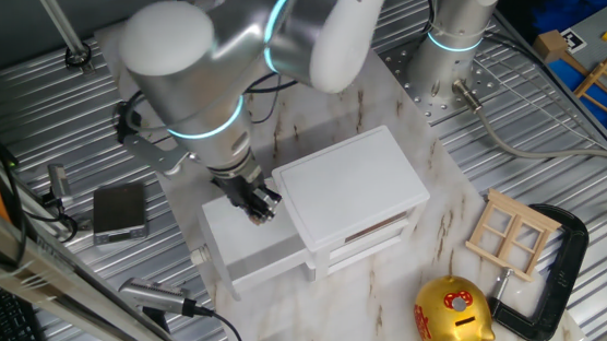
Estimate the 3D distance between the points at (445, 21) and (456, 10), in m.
0.04
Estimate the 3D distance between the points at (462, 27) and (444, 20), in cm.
3.8
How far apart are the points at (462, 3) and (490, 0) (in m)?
0.05
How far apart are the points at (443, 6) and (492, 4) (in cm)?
9.4
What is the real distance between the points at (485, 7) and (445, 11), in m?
0.08
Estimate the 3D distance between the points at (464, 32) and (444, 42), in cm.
5.0
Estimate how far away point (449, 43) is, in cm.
106.4
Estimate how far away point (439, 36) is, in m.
1.07
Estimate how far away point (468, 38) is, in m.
1.05
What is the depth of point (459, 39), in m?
1.05
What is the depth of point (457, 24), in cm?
101.4
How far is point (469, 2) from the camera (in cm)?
96.1
